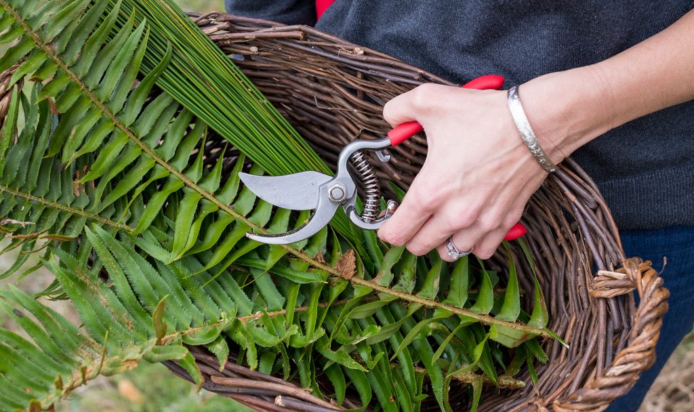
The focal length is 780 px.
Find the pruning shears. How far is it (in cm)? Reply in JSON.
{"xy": [341, 183], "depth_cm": 56.5}
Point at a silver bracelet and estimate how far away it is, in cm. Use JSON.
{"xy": [527, 130], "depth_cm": 49.6}
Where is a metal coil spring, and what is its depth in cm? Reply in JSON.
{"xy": [368, 186], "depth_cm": 56.5}
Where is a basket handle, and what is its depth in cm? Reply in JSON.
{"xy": [637, 335], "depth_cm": 48.9}
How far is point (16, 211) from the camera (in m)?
0.558
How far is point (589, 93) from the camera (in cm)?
48.5
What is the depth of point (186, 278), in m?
0.567
